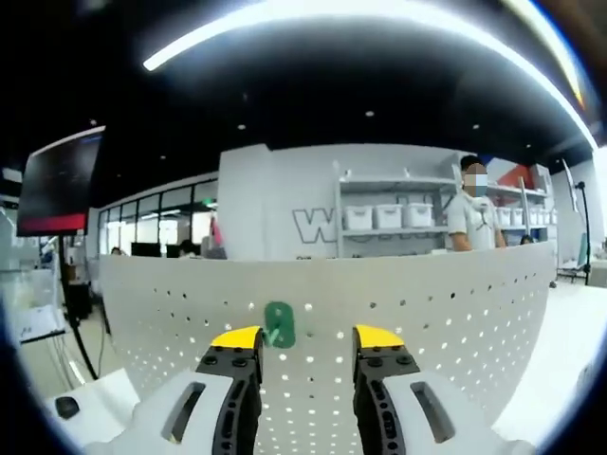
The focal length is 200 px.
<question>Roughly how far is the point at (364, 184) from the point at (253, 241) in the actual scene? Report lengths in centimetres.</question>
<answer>160.4 cm</answer>
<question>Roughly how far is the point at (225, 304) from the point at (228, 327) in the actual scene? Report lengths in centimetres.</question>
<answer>2.3 cm</answer>
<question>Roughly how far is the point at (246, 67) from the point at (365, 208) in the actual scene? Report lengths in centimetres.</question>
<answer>189.2 cm</answer>
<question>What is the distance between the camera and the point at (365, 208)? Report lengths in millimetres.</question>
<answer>2013 mm</answer>
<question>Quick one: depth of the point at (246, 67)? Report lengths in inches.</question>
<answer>53.4 in</answer>
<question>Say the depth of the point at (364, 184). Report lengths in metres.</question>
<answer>2.161 m</answer>
